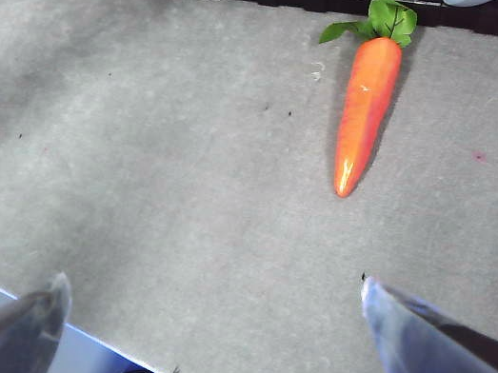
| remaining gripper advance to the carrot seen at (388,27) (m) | 0.294 |
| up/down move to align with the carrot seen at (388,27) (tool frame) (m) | up by 0.083 |
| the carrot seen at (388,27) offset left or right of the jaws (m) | right by 0.149 |
